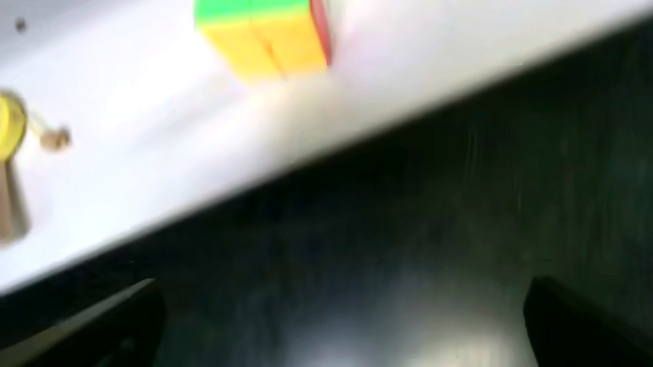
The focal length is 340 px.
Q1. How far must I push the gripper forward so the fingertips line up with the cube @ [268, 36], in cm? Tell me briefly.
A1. Looks like 9.6 cm.

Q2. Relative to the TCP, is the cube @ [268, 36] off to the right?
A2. No.

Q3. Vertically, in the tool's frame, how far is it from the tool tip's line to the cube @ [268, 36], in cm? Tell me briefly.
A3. Approximately 6.5 cm up.

